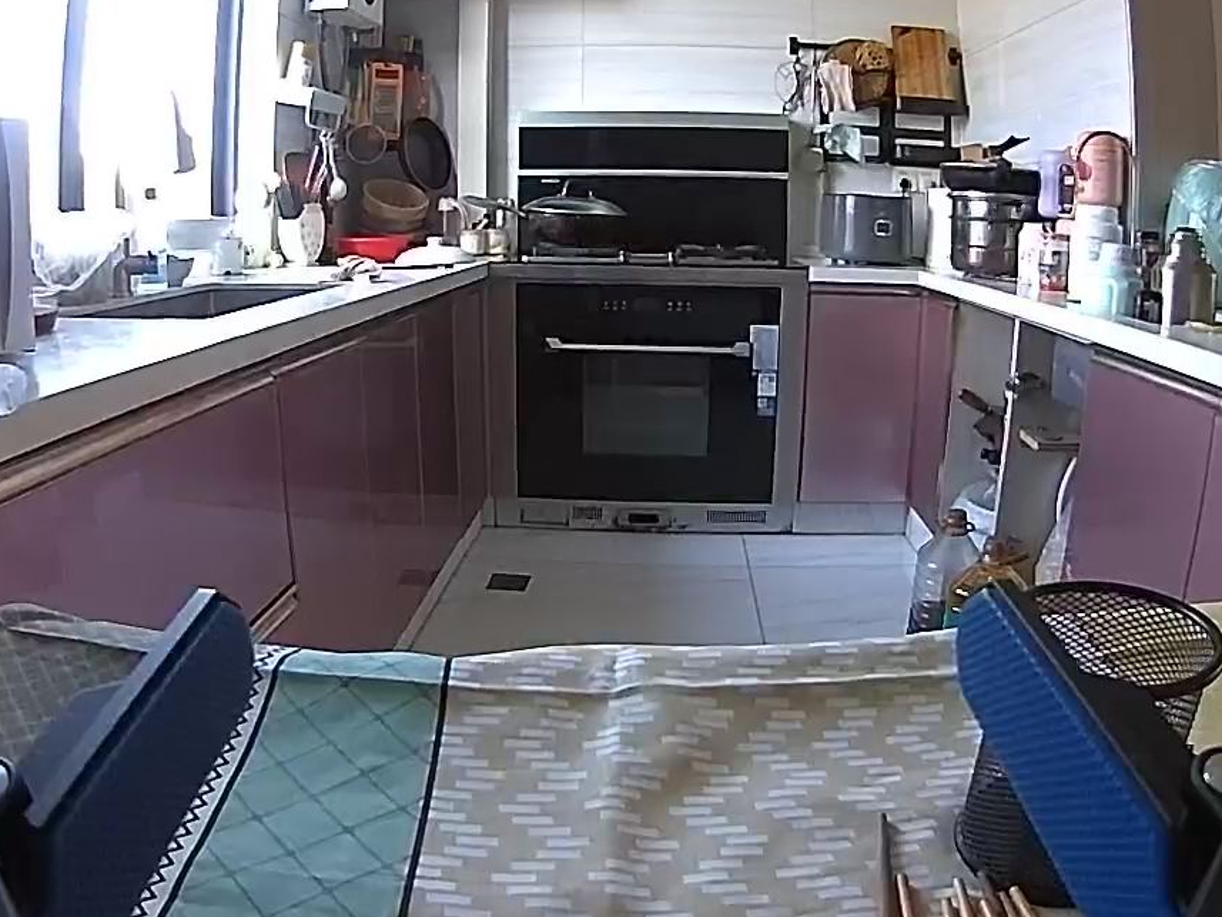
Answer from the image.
Side to side, the width of the oven at (x=656, y=382) is about 87 centimetres.
Comparing the oven at (x=656, y=382) and the wooden chopstick at (x=910, y=910), the more distant object is the oven.
